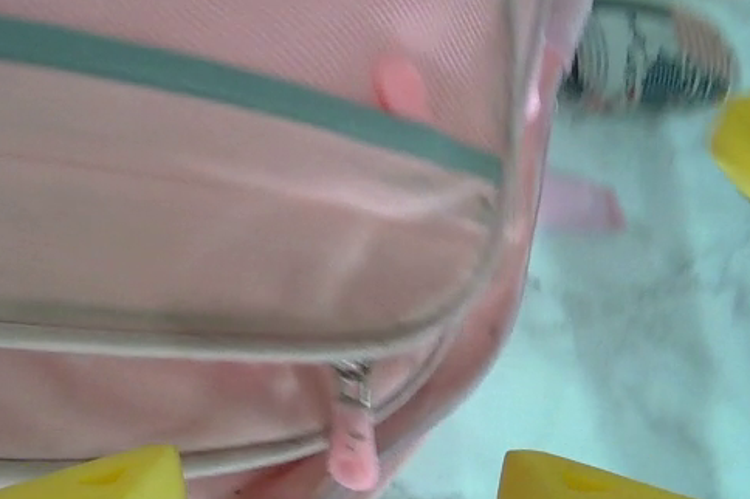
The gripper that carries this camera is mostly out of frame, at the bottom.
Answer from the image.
Q: The striped pouch is how far from the camera?
A: ~30.9 centimeters
Q: Compute the lateral displacement of the striped pouch from the center of the fingertips.
A: right 15.4 centimeters
